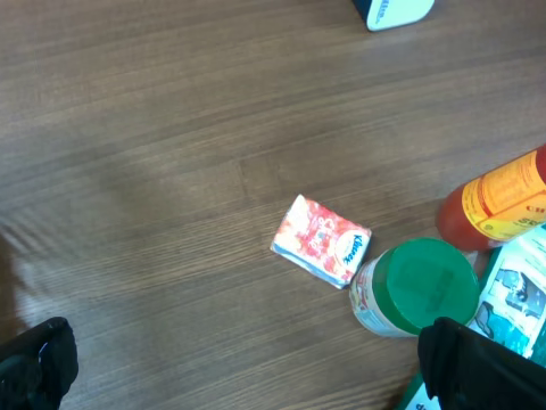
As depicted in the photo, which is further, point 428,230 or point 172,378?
point 428,230

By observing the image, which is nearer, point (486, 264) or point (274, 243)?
point (274, 243)

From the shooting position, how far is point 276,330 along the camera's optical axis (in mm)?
313

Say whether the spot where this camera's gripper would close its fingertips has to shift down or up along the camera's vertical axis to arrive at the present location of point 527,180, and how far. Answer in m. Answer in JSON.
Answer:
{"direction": "up", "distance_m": 0.051}

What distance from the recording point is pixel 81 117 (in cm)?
36.5

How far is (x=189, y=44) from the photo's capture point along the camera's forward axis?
0.41m

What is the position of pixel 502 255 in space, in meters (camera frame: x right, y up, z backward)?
(0.207, -0.046, -0.343)

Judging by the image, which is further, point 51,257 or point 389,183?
point 389,183

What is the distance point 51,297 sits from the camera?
0.988ft

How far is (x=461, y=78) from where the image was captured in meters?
0.44

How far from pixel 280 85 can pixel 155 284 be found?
0.24m

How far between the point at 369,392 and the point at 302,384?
56 millimetres

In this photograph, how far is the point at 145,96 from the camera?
38.2 centimetres

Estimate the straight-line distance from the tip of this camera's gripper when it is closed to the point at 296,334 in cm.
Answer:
23.3

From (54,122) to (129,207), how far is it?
0.12 metres

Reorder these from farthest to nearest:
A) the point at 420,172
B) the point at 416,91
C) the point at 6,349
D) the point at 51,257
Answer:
the point at 416,91, the point at 420,172, the point at 51,257, the point at 6,349

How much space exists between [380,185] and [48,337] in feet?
1.10

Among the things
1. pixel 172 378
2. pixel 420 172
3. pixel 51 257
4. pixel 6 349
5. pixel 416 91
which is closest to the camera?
pixel 6 349

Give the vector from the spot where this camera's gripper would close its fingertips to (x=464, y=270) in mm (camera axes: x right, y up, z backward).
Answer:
(139, -11, -167)

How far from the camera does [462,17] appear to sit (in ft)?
1.55

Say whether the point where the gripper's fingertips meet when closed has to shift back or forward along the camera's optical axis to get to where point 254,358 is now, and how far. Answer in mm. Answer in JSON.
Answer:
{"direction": "forward", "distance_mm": 208}

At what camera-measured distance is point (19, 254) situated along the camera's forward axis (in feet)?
1.02

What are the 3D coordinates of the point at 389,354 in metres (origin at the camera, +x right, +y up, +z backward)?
(0.098, -0.127, -0.317)

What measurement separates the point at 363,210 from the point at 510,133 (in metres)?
0.20

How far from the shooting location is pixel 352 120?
39.9 centimetres

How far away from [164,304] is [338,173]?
0.21 meters

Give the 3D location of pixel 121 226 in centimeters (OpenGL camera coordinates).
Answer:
(-13.9, -1.9, -33.0)
